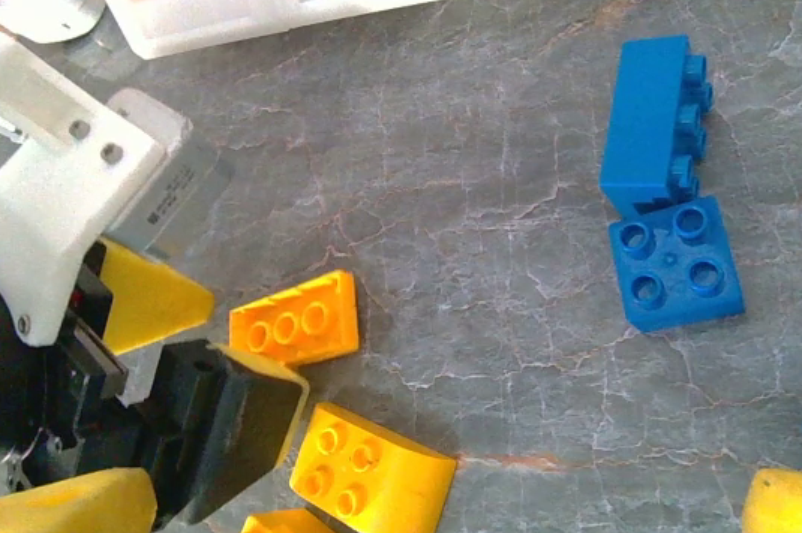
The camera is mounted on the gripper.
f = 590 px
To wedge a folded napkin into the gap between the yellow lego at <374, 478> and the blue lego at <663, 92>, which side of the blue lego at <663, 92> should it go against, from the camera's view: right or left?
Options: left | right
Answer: left
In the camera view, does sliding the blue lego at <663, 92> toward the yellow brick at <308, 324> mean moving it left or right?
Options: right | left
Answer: left
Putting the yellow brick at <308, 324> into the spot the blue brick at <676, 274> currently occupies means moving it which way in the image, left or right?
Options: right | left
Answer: right
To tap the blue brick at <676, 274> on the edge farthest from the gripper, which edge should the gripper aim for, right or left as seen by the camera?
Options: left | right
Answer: right
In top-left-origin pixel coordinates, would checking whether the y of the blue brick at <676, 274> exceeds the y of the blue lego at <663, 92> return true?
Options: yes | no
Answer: yes
